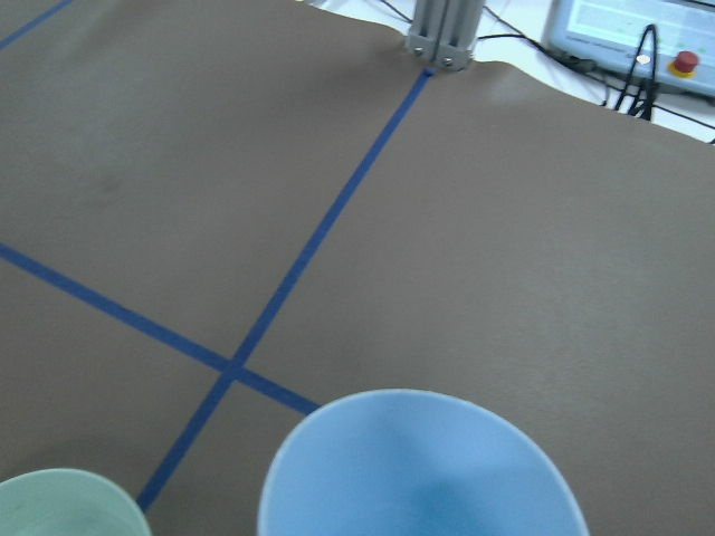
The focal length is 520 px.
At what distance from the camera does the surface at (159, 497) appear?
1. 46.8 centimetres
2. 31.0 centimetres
2
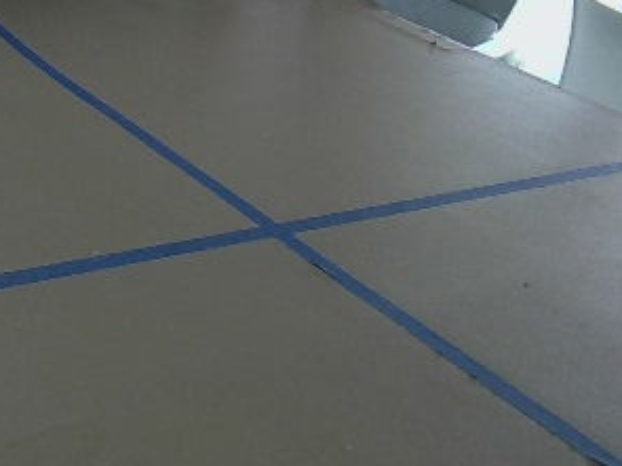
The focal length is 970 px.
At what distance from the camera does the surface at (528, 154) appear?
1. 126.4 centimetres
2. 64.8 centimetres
2
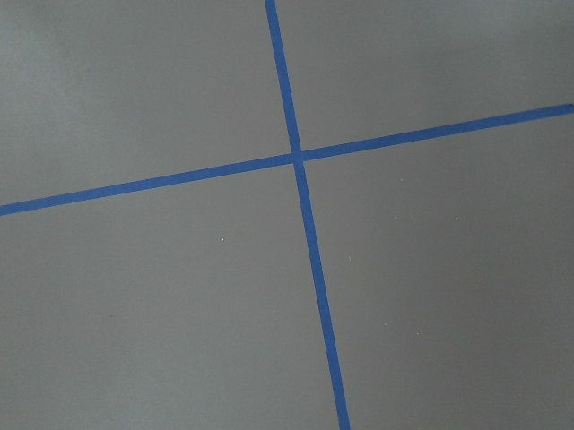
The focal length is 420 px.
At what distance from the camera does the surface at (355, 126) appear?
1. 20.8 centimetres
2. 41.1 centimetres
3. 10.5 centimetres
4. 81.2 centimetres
2
